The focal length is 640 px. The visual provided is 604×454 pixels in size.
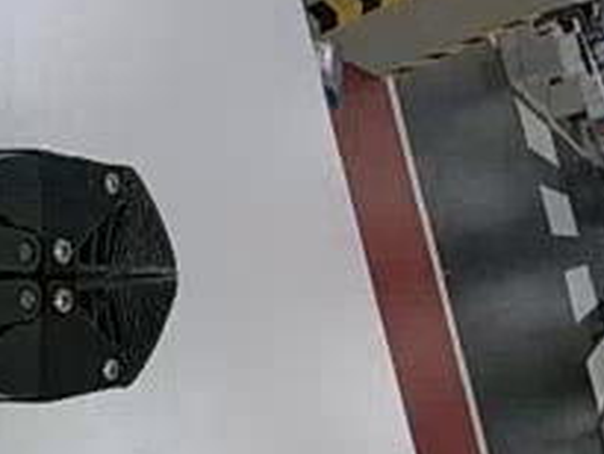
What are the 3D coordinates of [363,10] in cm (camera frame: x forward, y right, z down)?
(243.0, 23.8, -80.4)

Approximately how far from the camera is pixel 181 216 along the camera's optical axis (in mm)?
423

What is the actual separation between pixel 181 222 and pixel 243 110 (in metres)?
0.13

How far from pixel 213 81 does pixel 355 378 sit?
0.26 meters

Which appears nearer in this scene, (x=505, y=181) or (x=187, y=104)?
(x=187, y=104)

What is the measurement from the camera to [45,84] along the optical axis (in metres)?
0.37

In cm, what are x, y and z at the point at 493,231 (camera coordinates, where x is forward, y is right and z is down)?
(434.5, 133.9, 3.0)

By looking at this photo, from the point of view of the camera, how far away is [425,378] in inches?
104.40

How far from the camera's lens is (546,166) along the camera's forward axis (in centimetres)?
727.9

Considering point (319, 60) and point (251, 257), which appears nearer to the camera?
point (251, 257)

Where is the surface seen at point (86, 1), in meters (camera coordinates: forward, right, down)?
(0.412, -0.126, -0.134)

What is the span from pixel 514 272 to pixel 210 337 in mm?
4457

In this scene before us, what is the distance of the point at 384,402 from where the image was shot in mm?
564

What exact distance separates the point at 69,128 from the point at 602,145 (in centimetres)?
1262.3

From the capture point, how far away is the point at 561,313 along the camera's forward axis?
5.76m

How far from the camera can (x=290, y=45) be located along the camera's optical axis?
0.61 metres

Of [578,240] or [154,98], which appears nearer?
[154,98]

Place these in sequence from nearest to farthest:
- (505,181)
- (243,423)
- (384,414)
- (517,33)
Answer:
1. (243,423)
2. (384,414)
3. (505,181)
4. (517,33)

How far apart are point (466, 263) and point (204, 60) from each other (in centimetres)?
328.9

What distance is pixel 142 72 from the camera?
1.425 feet

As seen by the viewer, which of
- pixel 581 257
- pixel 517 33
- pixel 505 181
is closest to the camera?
pixel 505 181

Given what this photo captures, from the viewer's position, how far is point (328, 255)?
1.838 ft

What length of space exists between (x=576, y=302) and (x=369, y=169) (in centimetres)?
479.6
